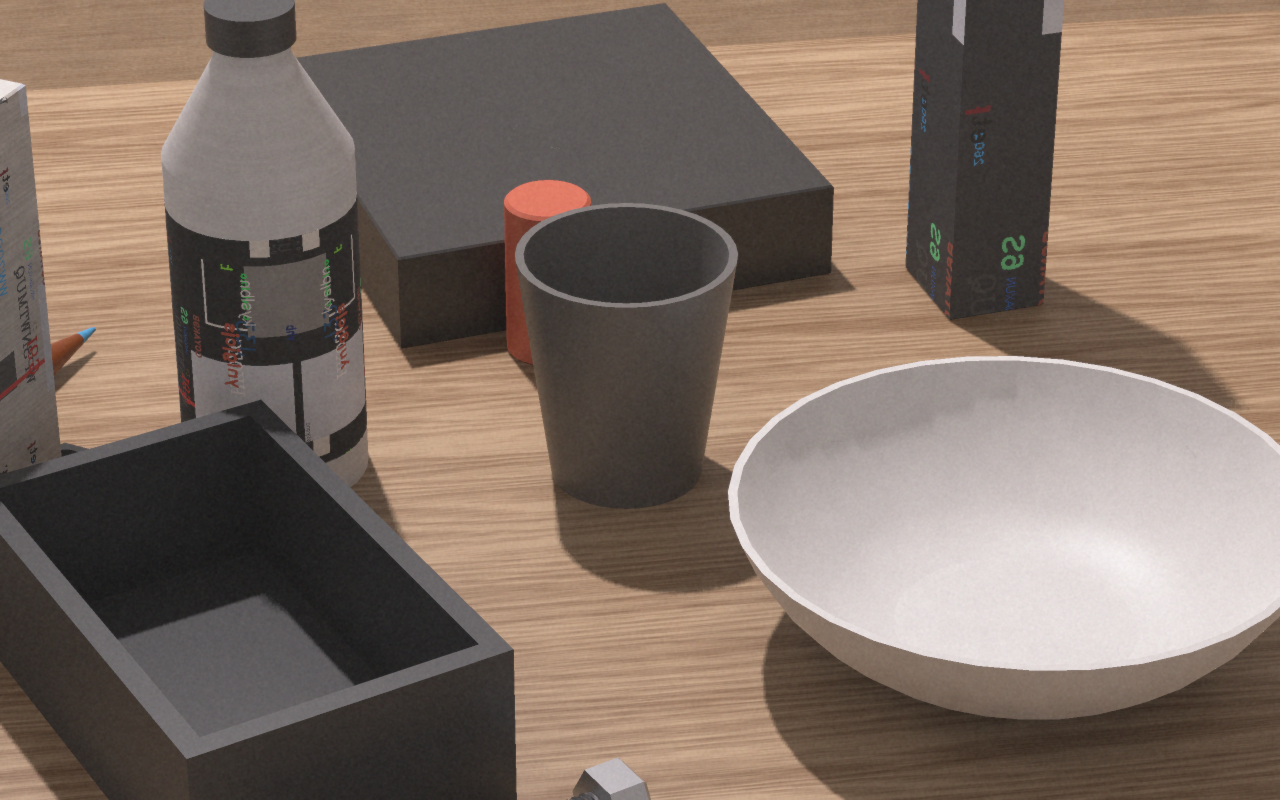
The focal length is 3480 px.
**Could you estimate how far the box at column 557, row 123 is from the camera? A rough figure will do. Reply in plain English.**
That's 139 centimetres.

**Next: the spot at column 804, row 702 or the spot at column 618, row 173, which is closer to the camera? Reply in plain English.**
The spot at column 804, row 702 is nearer the lens.

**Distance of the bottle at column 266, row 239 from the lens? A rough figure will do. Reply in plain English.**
Roughly 116 centimetres from the viewpoint.

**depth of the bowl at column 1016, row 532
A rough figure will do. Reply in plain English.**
That's 119 centimetres.

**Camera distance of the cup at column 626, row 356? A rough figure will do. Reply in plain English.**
Close to 117 centimetres.

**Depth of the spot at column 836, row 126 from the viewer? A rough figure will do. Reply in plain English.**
Somewhere near 148 centimetres.

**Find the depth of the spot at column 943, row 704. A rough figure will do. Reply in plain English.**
Depth: 108 centimetres.

